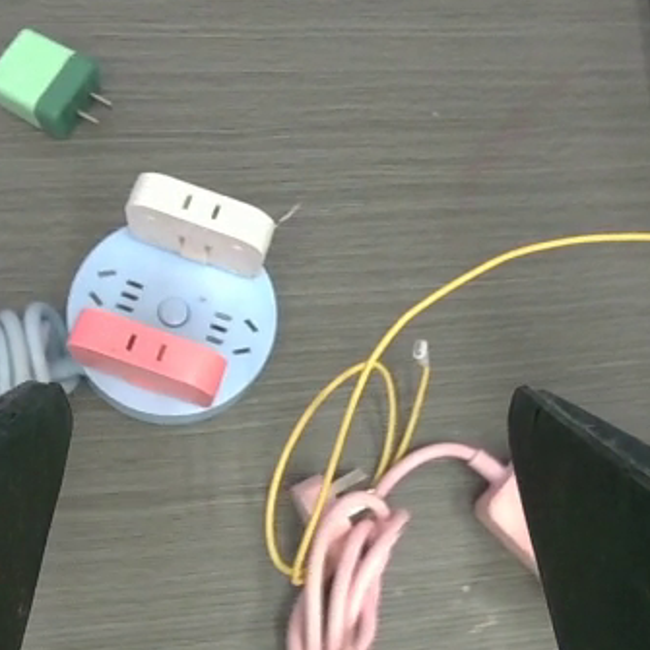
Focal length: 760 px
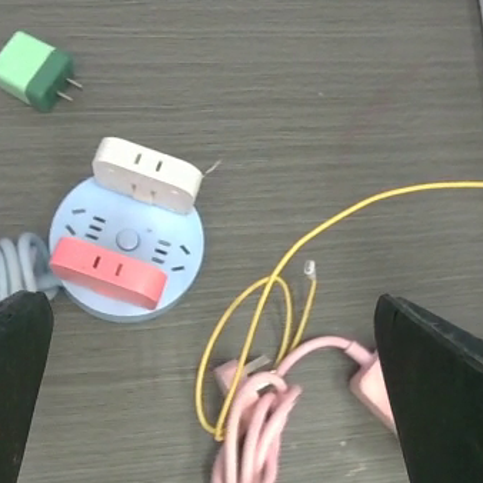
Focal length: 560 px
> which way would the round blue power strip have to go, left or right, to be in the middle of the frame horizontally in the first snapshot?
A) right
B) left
A
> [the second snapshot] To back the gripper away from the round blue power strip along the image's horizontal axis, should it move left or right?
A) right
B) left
A
